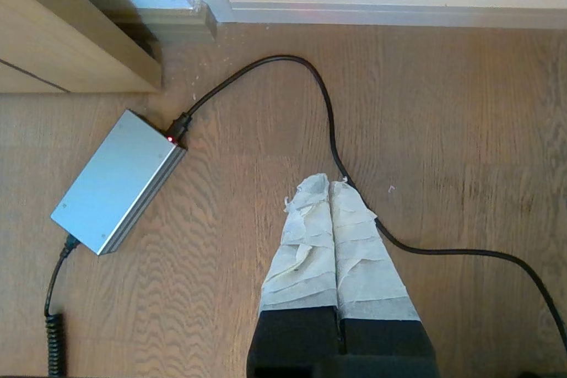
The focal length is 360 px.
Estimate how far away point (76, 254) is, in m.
0.596
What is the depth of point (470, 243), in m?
0.566
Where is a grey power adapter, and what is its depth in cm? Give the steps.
Position in the image: (138, 156)
Edge pixels: (78, 239), (156, 130)
Span in pixels = √((156 - 78)² + (239 - 130)²) = 134 px
Actual span ≈ 20.5 cm
Distance = focal length × actual span / span in pixels = 360 × 20.5 / 134 = 55.1 cm
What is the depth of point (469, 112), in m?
0.566
